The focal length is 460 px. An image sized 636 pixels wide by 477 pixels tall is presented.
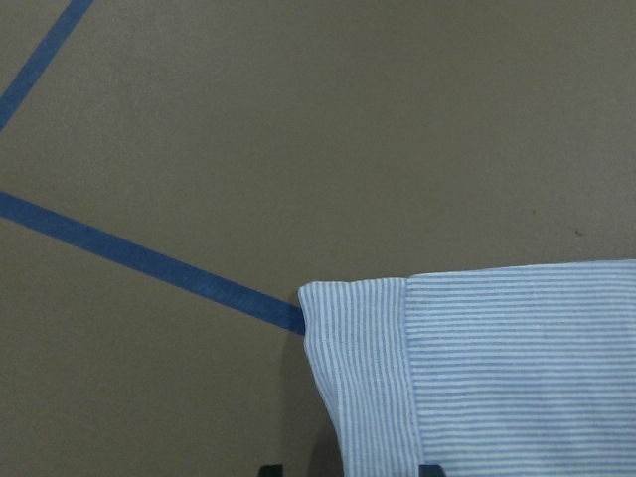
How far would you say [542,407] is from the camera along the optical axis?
167mm

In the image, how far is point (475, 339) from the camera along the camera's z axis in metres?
0.172

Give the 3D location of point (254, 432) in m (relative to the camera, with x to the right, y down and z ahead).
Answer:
(-0.023, 0.069, 0.167)

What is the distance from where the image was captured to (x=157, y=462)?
0.533 ft

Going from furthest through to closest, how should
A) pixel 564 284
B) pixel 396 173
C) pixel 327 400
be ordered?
1. pixel 396 173
2. pixel 564 284
3. pixel 327 400

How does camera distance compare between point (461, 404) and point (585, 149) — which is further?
point (585, 149)

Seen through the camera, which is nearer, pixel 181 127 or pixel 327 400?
pixel 327 400

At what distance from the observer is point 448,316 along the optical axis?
0.574 ft

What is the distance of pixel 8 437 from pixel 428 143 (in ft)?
0.662

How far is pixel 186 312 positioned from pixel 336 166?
0.088 m

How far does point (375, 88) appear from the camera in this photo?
0.713ft

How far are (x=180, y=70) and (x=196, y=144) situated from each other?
41 millimetres

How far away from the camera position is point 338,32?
227 millimetres

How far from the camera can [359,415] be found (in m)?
0.157

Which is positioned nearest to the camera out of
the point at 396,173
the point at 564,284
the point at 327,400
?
the point at 327,400

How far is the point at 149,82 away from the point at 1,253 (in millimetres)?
97

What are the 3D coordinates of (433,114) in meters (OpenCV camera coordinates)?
(0.053, -0.059, 0.214)

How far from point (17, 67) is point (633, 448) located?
0.985ft

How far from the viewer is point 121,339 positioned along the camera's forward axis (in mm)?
176

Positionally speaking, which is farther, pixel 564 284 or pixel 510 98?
pixel 510 98

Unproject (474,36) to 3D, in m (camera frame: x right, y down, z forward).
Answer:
(0.078, -0.102, 0.230)

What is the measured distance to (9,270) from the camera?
0.182 metres
